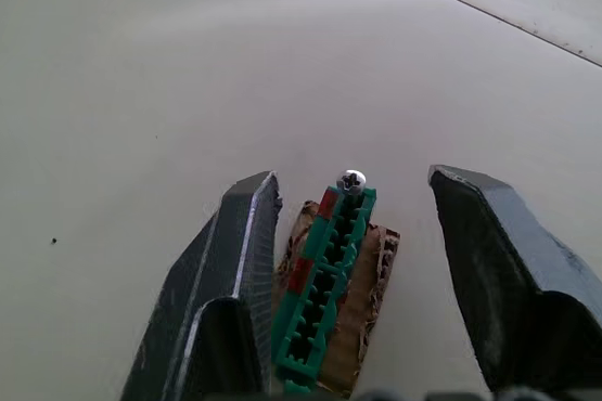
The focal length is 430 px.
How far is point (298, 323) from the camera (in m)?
0.099
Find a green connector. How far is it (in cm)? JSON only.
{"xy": [321, 281], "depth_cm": 10.5}
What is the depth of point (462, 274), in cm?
8.2
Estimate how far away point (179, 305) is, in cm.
6.1
